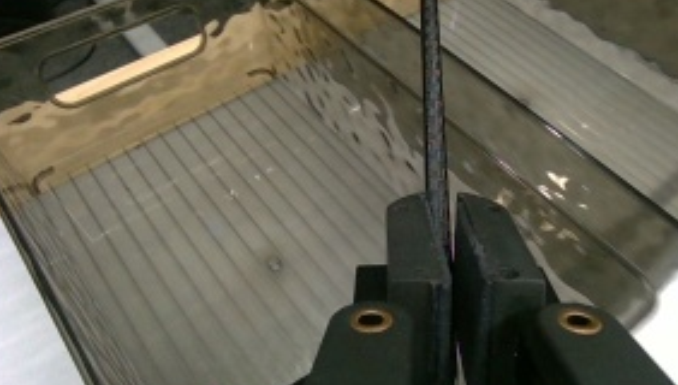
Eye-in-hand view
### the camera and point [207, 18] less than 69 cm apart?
yes

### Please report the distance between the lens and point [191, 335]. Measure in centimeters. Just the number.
24.0

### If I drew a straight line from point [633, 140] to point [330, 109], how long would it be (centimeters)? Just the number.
18.1

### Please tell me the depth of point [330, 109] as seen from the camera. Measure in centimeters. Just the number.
29.6

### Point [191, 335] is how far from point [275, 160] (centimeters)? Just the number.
10.4

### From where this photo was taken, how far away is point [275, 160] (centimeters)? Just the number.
29.7

